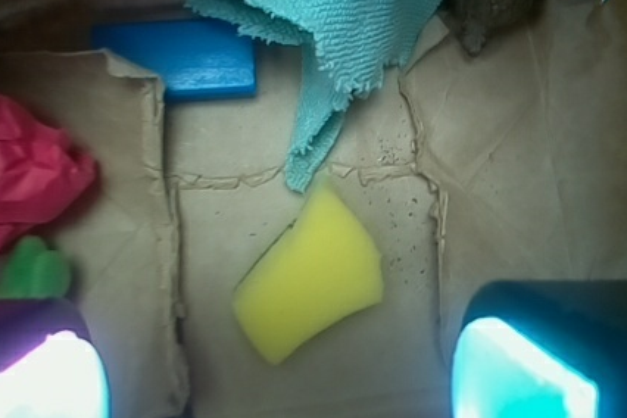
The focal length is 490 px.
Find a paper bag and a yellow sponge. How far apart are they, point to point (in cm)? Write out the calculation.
Paper bag: at (580, 168), depth ≈ 18.3 cm
Yellow sponge: at (308, 275), depth ≈ 16.3 cm
Offset across the image ≈ 11.4 cm
Depth offset = 18.3 - 16.3 = 2.0 cm
Straight-line distance = √(offset across the image² + depth offset²) = √(11.4² + 2.0²) = 11.6 cm
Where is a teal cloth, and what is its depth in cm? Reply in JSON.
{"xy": [330, 5], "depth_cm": 14.5}
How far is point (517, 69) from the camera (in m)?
0.191
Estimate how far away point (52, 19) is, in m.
0.199
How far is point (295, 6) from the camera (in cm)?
14.1
